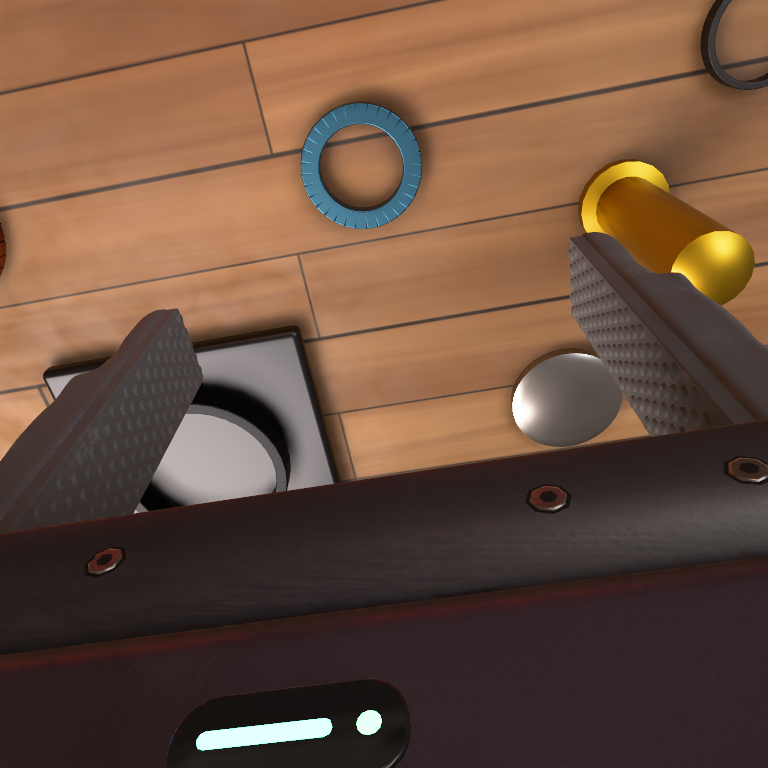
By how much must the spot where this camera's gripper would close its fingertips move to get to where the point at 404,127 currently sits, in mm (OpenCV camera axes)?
(14, -122, 172)

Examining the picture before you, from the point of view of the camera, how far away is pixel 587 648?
5.1cm

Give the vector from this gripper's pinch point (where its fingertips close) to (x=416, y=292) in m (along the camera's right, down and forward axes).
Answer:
(0.023, -0.039, 0.230)

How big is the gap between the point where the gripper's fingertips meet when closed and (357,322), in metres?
0.242

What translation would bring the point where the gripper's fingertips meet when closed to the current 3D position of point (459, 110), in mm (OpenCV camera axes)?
(45, -134, 177)

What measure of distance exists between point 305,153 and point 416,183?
6.6 centimetres

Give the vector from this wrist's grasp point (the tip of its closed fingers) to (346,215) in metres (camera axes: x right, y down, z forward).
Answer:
(-0.020, -0.079, 0.196)

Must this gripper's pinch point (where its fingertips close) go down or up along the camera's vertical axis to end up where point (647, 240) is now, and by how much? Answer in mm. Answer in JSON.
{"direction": "up", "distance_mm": 48}

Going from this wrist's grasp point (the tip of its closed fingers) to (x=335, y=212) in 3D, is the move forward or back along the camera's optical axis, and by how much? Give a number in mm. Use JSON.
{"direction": "forward", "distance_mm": 195}

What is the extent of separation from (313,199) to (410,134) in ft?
0.219

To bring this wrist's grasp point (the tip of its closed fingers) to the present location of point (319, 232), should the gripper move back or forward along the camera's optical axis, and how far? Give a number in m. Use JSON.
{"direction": "forward", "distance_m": 0.211}

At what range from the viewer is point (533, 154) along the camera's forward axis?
0.373 meters

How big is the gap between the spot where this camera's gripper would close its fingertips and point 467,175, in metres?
0.225

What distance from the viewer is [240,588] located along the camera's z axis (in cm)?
6.5

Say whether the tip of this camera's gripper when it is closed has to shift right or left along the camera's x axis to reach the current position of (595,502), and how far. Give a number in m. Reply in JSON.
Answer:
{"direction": "right", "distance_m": 0.024}

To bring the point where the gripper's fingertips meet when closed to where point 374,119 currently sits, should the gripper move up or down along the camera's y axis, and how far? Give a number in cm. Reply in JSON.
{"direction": "up", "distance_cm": 12.6}

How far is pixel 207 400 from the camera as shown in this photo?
1.391ft

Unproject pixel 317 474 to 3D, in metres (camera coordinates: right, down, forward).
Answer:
(-0.049, 0.066, 0.469)

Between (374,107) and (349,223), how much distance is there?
0.216 feet

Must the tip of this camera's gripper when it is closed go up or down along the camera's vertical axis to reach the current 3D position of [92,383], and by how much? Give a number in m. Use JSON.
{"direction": "down", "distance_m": 0.021}
